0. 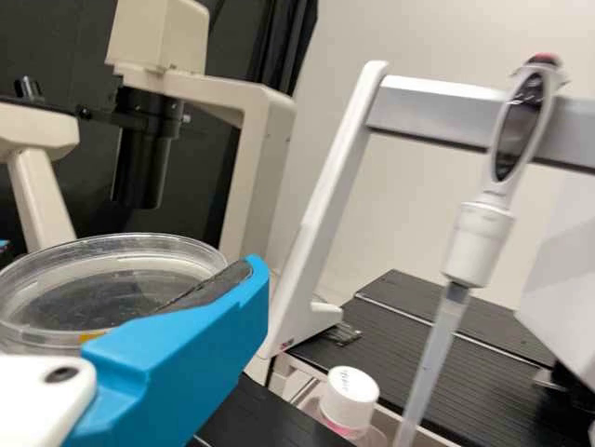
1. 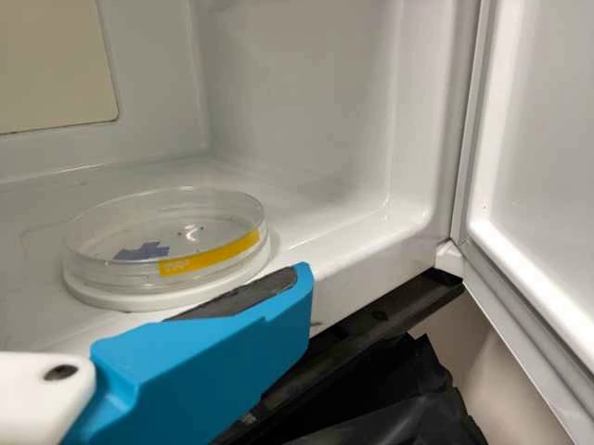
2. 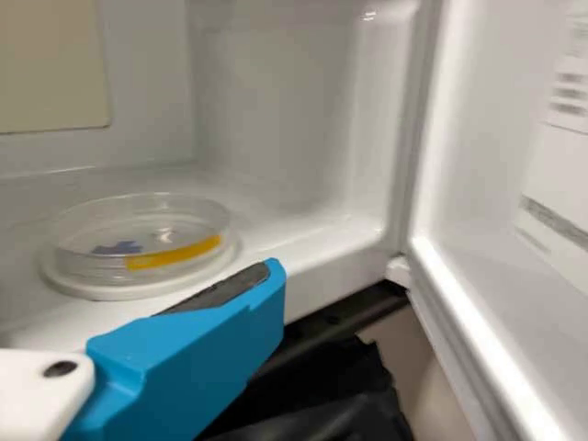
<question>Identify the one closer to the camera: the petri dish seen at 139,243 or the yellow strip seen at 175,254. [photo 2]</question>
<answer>The yellow strip</answer>
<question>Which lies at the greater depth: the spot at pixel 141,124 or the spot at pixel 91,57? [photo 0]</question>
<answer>The spot at pixel 91,57</answer>
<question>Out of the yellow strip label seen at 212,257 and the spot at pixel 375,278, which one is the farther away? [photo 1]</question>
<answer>The spot at pixel 375,278</answer>
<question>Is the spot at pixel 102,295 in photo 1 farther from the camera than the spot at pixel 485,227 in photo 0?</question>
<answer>No</answer>
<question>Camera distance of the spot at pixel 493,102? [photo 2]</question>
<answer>Approximately 17.7 cm</answer>
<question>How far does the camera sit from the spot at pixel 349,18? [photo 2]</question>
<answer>Approximately 26.0 cm</answer>
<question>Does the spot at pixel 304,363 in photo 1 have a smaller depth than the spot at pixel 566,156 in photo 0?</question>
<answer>Yes</answer>
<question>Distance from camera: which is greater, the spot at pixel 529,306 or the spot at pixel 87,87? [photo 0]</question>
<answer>The spot at pixel 87,87</answer>
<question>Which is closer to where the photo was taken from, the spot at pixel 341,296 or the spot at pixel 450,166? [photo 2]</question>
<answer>The spot at pixel 450,166</answer>
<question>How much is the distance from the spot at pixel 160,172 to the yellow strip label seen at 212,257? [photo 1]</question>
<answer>Approximately 20.0 cm</answer>
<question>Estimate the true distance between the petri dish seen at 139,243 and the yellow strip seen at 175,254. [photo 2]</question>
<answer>Approximately 5.2 cm</answer>
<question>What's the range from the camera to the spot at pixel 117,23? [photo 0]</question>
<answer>Approximately 37.9 cm</answer>
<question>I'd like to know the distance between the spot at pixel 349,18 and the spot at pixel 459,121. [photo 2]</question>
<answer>Approximately 10.5 cm</answer>
